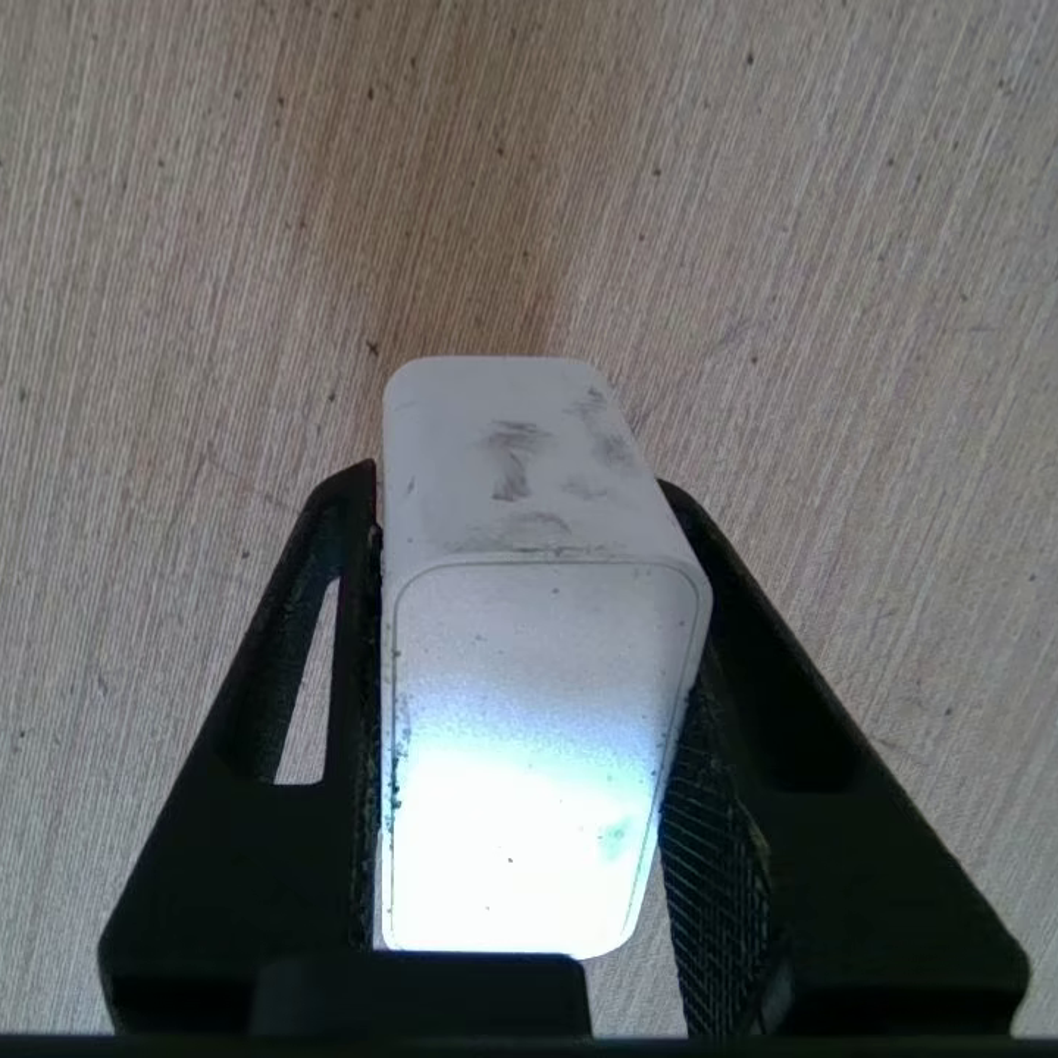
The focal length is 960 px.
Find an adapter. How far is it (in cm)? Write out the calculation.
Position in the image: (529, 647)
Edge pixels: (381, 656), (701, 659)
Size in the image = sqrt((701 - 381)^2 + (659 - 656)^2) = 320 px
Real size: about 3.2 cm
Distance from the camera = focal length * real size / size in the image = 960 * 3.2 / 320 = 9.6 cm
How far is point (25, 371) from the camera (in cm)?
14.0
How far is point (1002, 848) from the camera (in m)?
0.18
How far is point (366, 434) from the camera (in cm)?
14.7
